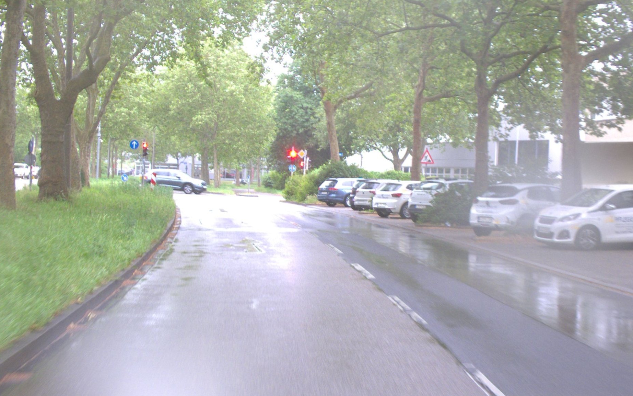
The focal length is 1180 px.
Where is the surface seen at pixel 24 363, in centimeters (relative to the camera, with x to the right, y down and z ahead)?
(-223, 126, 898)

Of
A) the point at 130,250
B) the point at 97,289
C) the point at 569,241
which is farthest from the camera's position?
the point at 569,241

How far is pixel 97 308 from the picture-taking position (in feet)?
41.1

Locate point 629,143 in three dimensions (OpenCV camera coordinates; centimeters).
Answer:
(1506, -262, 5657)

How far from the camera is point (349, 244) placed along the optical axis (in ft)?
77.8

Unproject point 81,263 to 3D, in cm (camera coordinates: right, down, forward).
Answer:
(-286, 80, 1431)

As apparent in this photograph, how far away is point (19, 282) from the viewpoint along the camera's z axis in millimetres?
11519

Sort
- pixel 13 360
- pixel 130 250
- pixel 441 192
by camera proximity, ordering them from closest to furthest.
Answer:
pixel 13 360 → pixel 130 250 → pixel 441 192

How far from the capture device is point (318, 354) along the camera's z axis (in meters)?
10.1

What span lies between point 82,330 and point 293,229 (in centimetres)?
1712

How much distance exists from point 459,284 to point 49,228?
6.62 m

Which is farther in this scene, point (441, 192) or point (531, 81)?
point (531, 81)

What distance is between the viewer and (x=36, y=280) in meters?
12.2

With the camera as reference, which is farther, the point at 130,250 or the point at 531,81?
the point at 531,81

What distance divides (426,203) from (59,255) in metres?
25.6

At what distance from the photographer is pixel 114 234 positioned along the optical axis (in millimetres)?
19533

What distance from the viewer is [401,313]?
12941mm

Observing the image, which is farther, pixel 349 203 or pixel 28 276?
pixel 349 203

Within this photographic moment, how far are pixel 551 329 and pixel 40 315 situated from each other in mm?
5154

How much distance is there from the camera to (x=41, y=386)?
27.9 feet

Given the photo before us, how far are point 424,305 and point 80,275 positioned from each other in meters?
4.06

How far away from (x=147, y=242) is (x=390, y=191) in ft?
86.2

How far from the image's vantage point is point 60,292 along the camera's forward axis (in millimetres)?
11857
